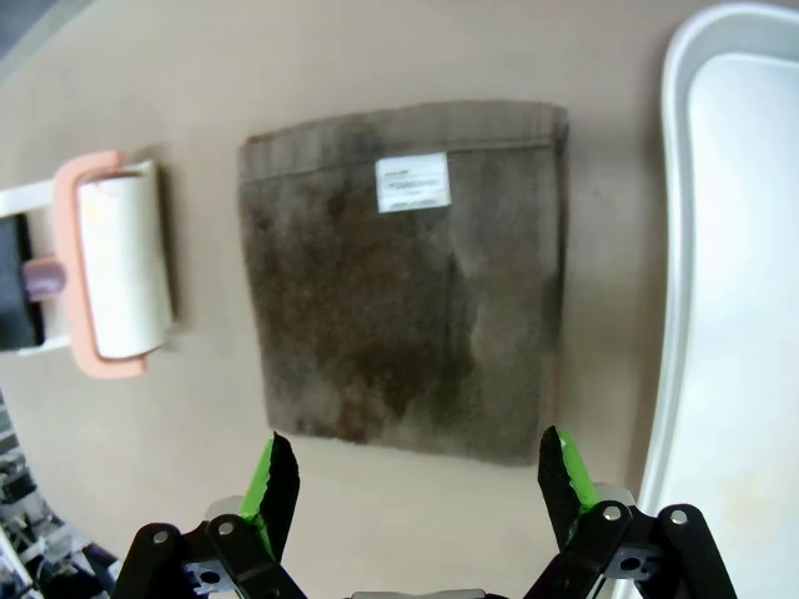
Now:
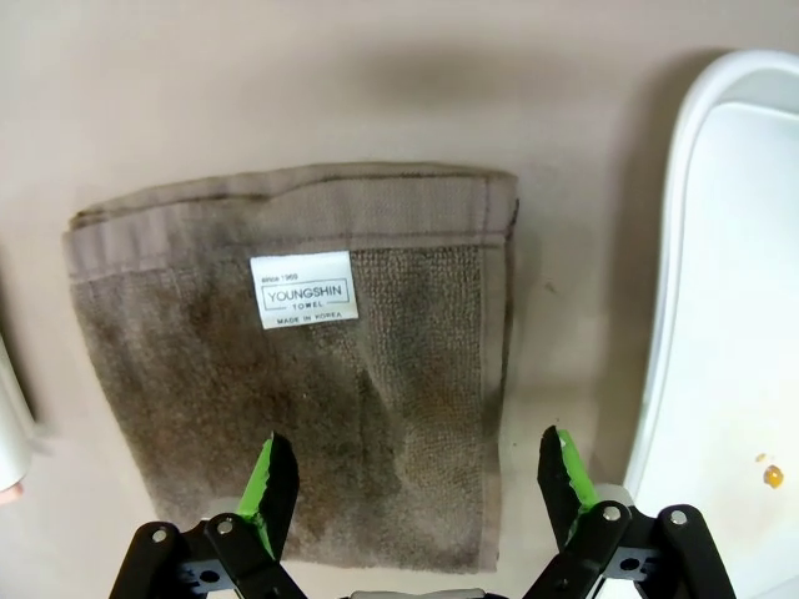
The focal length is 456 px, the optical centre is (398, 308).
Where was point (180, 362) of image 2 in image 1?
[315, 246]
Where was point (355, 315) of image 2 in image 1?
[448, 202]
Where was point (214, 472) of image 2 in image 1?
[324, 348]
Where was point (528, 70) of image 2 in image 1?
[570, 38]
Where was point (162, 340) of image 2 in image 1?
[305, 227]
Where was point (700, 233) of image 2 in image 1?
[719, 154]
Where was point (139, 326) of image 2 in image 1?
[288, 217]
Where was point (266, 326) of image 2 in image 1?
[382, 210]
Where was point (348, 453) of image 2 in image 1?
[433, 329]
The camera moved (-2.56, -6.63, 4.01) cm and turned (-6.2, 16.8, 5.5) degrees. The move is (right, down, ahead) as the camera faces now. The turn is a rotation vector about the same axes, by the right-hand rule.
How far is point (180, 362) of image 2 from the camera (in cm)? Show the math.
In image 1: (315, 246)
Lens distortion: too large to triangulate
Depth: about 15.2 cm
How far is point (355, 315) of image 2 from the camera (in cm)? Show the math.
In image 1: (448, 202)
Lens distortion: small
Without the rotation = (448, 202) rotated by (6.2, -16.8, -5.5) degrees = (299, 148)
Shift in y = 148 - 315 = -167 px
Pixels from centre = 148 - 308 = -160 px
Depth = (focal length * move down - pixels from centre * move ahead) / shift = (456 * (-6.63) - (-160) * 4.01) / (-167) = (-3023.28 - (-641.6)) / (-167) = -2381.68 / (-167) = 14.3 cm
